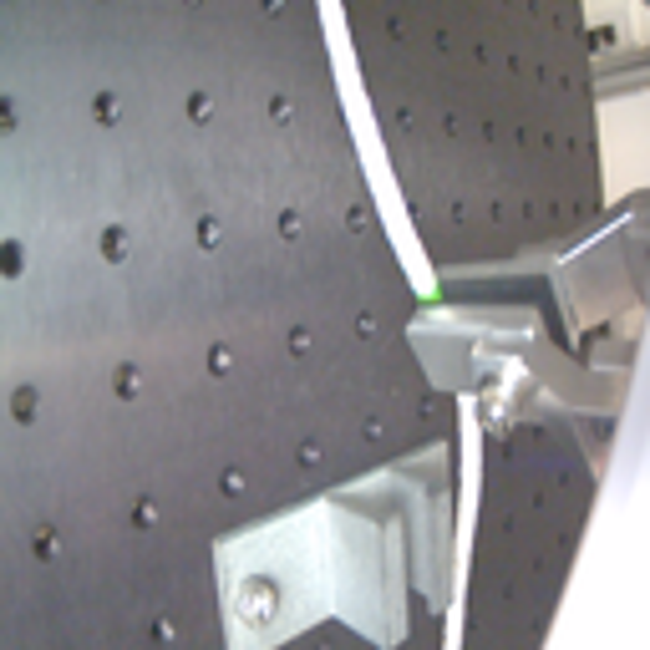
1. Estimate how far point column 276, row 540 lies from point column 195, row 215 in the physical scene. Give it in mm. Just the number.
69
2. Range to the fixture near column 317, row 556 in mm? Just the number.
151
